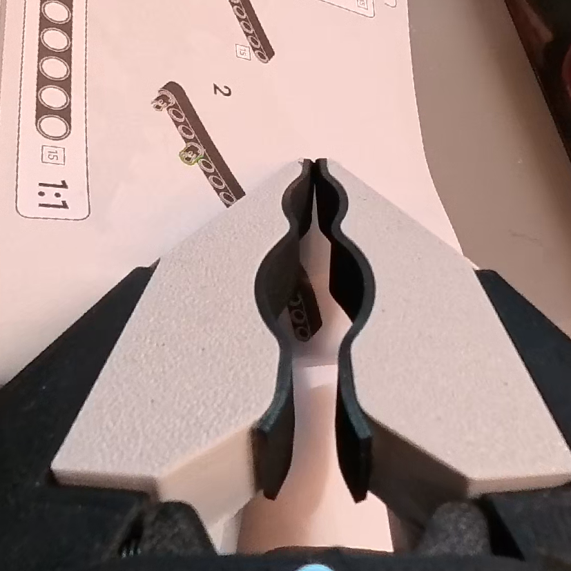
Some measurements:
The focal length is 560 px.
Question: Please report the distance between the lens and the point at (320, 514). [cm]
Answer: ~14.6cm.

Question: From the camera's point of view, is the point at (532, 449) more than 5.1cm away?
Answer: Yep.

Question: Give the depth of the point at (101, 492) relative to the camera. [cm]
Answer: ~6.7cm.

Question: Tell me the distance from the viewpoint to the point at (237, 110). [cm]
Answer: ~15.2cm.

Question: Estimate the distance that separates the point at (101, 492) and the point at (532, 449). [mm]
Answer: ~50mm.

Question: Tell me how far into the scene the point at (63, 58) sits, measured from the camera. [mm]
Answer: ~131mm.

